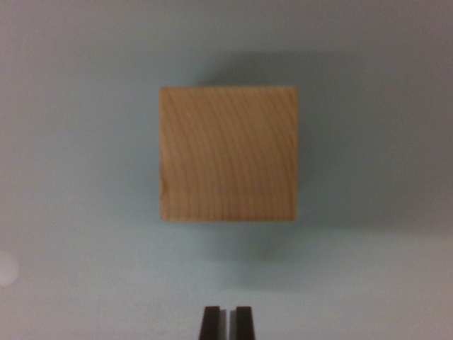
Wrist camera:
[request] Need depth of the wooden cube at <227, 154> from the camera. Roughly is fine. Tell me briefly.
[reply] Looking through the camera, the wooden cube at <227, 154> is about 14 cm away.
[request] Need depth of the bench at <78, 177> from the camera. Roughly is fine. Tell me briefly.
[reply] Looking through the camera, the bench at <78, 177> is about 18 cm away.
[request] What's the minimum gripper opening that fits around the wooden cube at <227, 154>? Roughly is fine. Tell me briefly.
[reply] The width across the wooden cube at <227, 154> works out to 4 cm.
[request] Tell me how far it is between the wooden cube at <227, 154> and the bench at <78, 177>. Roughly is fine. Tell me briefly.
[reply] The wooden cube at <227, 154> and the bench at <78, 177> sit about 8 cm from each other.
